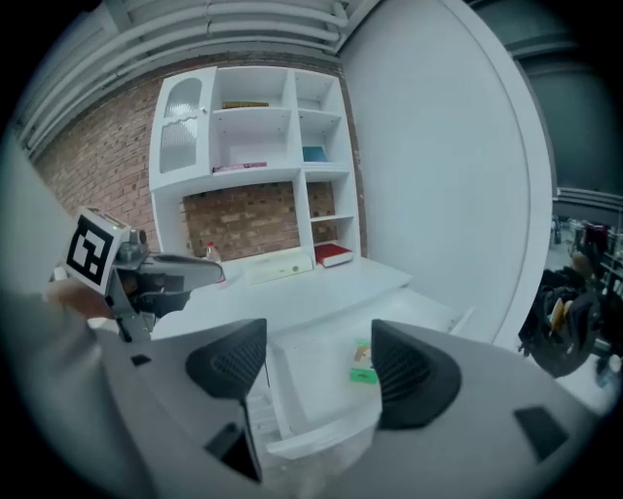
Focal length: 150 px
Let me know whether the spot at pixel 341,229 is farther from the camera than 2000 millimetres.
Nope

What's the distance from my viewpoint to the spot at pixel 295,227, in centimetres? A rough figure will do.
101 centimetres

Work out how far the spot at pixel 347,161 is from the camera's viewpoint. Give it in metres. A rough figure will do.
0.74 metres

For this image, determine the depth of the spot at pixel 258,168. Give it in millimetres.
589 millimetres

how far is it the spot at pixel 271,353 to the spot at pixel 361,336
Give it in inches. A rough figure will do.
12 inches

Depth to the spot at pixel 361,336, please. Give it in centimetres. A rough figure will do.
44 centimetres

